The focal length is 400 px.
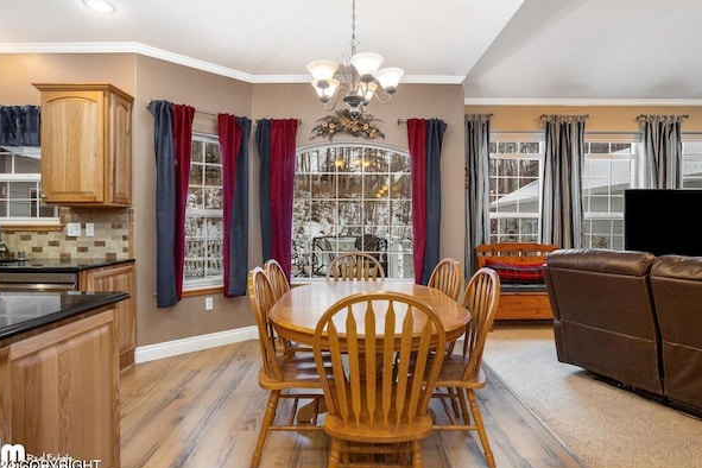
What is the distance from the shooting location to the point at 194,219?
4.00 metres

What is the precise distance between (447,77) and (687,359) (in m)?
3.19

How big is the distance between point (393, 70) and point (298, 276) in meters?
2.65

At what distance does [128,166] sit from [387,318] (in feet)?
10.00

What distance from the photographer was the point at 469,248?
16.7 ft

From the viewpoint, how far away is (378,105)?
426 cm

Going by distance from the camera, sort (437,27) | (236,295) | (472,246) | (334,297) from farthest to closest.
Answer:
(472,246), (236,295), (437,27), (334,297)

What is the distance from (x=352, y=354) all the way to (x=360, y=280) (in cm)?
169

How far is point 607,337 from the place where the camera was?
278 centimetres

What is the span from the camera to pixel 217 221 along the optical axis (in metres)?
4.16

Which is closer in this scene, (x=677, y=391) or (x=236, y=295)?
(x=677, y=391)

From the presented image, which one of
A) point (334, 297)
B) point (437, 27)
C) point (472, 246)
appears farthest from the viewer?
point (472, 246)

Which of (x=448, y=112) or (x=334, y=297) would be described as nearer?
(x=334, y=297)

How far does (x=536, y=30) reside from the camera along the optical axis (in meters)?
4.01

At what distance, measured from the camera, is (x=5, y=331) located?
1128 mm

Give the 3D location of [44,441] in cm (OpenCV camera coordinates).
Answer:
(-100, 67, 130)

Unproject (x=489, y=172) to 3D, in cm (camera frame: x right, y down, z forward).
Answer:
(186, -82, 536)

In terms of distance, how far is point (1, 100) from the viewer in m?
3.60

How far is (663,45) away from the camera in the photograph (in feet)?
14.1

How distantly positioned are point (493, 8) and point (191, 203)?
10.3 feet

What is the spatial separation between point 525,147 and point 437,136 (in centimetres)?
192

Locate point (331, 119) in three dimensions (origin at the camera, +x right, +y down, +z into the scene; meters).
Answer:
(-0.18, -1.11, 3.86)

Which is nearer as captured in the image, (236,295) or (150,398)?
(150,398)
